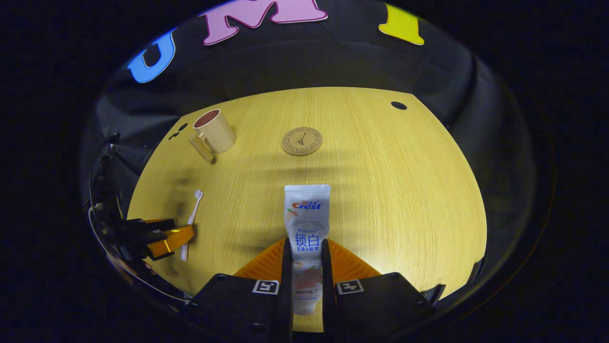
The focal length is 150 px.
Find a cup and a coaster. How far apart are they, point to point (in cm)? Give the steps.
Cup: pixel (214, 132), depth ~ 30.3 cm
Coaster: pixel (303, 139), depth ~ 34.7 cm
Offset across the image ~ 21.0 cm
Depth offset = 34.7 - 30.3 = 4.4 cm
Distance = sqrt(offset across the image**2 + depth offset**2) = sqrt(21.0**2 + 4.4**2) = 21.5 cm
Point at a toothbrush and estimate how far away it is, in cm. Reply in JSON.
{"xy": [200, 192], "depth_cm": 28.3}
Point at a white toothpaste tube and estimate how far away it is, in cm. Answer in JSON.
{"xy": [307, 196], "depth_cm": 14.6}
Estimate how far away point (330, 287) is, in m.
0.066
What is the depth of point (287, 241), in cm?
13.5
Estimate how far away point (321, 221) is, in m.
0.137
